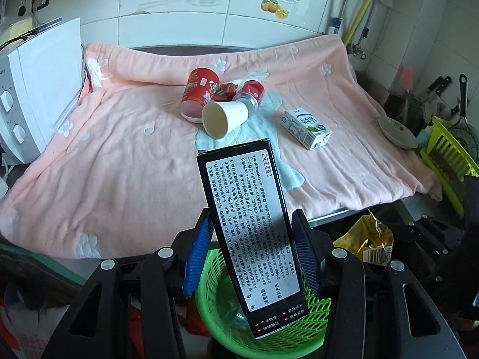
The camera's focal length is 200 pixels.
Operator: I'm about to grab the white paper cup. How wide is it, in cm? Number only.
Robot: 9.3
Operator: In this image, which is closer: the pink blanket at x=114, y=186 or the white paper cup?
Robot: pink blanket
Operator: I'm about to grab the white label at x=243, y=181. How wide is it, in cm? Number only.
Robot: 3.6
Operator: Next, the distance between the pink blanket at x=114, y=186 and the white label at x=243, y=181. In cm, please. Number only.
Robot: 27.0
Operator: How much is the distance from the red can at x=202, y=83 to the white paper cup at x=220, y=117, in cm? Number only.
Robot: 10.4
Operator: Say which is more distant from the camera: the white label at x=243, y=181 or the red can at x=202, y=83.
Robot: red can
